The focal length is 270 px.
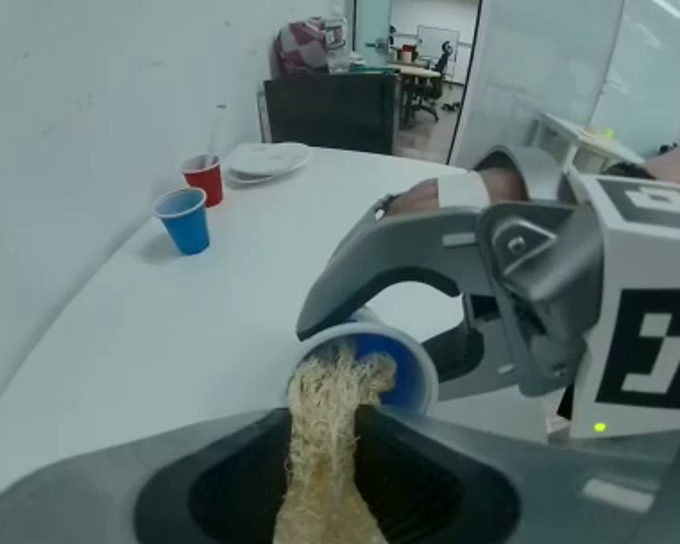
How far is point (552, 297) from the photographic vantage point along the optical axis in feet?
0.232

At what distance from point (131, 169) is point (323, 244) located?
0.356m

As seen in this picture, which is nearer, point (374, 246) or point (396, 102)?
point (374, 246)

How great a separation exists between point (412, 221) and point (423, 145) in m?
3.438

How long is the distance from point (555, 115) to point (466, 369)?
2715mm

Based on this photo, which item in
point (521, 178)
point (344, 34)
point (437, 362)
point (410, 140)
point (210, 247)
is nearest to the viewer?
point (521, 178)

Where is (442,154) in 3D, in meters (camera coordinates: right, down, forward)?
(1.173, -1.331, 2.866)

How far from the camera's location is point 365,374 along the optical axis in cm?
12.2

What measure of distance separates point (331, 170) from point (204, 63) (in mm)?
381

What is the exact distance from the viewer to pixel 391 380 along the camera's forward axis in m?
0.127

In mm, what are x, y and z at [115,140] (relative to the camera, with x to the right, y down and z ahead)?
(-351, -212, 327)

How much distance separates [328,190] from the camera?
0.496m

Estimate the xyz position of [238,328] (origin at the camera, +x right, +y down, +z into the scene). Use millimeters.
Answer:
(-112, 62, 284)

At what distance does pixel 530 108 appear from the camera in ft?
5.883

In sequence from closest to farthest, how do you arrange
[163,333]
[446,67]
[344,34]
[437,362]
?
1. [437,362]
2. [163,333]
3. [344,34]
4. [446,67]

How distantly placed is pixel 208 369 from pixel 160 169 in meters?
0.410

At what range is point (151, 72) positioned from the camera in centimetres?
34.9

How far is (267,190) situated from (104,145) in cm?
28.9

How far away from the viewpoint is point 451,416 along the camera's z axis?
0.739 feet

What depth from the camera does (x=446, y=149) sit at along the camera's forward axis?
3.009 m

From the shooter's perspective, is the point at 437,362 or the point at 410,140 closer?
the point at 437,362

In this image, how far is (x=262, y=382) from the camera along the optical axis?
0.801 ft
